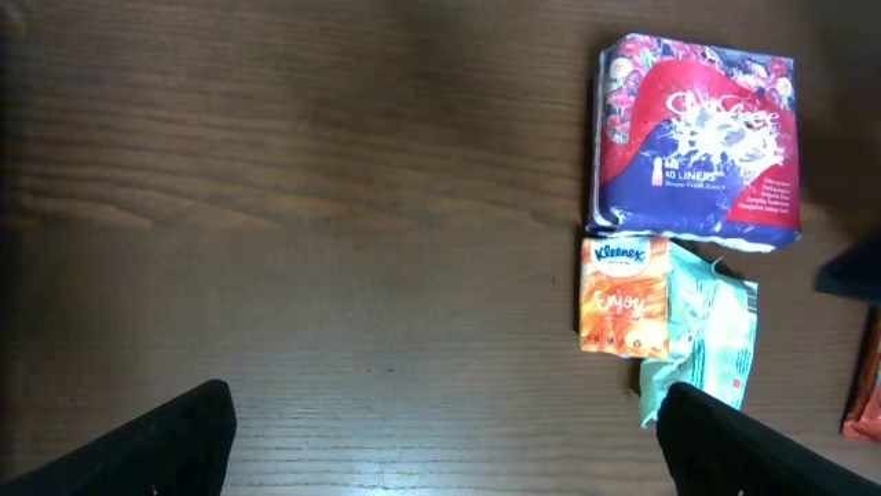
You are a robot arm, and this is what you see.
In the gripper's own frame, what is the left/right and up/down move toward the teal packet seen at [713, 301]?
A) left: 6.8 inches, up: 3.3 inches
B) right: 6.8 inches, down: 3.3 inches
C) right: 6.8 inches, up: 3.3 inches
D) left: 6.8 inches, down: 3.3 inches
B) right: 6.8 inches, down: 3.3 inches
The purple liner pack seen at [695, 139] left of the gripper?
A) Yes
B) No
B) No
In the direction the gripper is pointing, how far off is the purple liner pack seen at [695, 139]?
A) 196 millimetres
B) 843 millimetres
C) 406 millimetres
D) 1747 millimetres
A) 196 millimetres
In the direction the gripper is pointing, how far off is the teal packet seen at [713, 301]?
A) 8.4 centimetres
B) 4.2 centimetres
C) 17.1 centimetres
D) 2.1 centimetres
C) 17.1 centimetres
